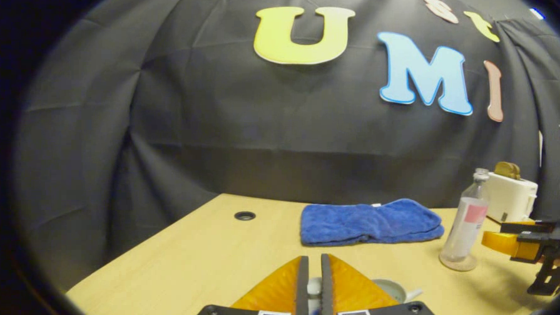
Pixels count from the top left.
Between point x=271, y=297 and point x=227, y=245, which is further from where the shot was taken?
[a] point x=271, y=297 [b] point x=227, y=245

b

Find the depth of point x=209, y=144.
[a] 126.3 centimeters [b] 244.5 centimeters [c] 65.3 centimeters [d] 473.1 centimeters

c

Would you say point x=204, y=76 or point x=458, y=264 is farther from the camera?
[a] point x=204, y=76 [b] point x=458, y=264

a

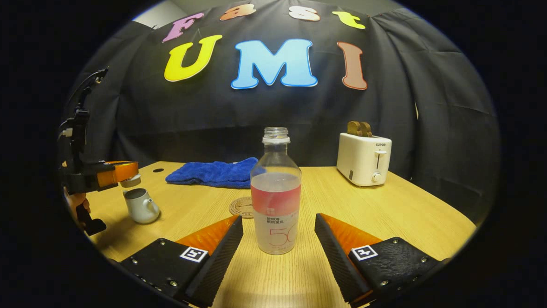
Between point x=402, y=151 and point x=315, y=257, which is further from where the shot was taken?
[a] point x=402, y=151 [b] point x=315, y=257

a

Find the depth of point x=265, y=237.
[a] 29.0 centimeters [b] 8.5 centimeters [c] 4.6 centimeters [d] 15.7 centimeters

d

